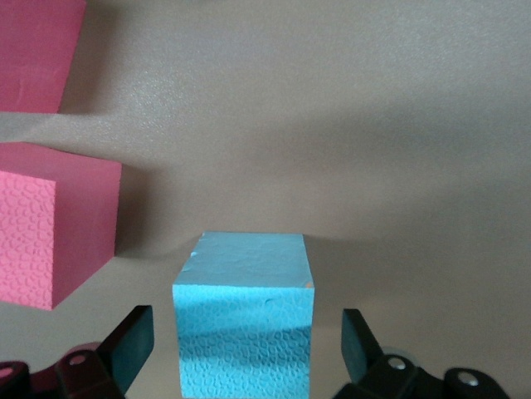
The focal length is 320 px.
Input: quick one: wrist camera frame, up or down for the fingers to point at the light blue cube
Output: up
